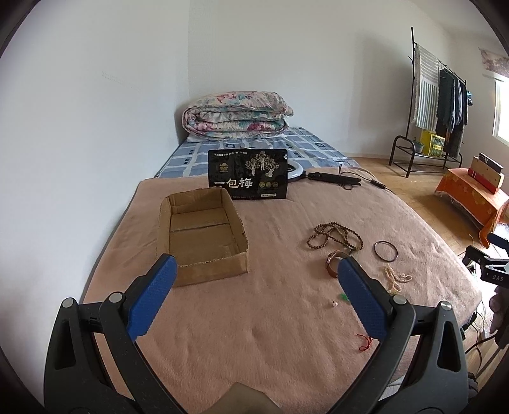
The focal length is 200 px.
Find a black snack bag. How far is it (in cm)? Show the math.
Location: (248, 173)
Edges: (208, 173), (287, 173)
Apparent size = 287 - 208 = 79 px
True size ≈ 23.4 cm
Distance from the camera = focal length × true size / apparent size = 200 × 23.4 / 79 = 59.2 cm
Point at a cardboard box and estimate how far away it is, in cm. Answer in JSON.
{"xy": [200, 229], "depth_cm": 47.0}
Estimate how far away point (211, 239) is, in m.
0.438
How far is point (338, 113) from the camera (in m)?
1.728
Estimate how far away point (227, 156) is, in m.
0.559
